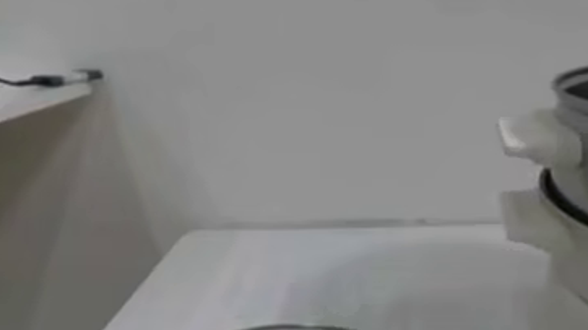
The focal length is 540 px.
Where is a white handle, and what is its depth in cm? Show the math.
Position in the image: (538, 140)
Edge pixels: (501, 138), (579, 138)
Span in the image = 579 - 501 = 78 px
Physical span ~ 4.7 cm
Depth = focal length * physical span / span in the image = 540 * 4.7 / 78 = 32.5 cm
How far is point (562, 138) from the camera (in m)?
0.326
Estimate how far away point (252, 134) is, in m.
0.689
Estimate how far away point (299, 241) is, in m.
0.683
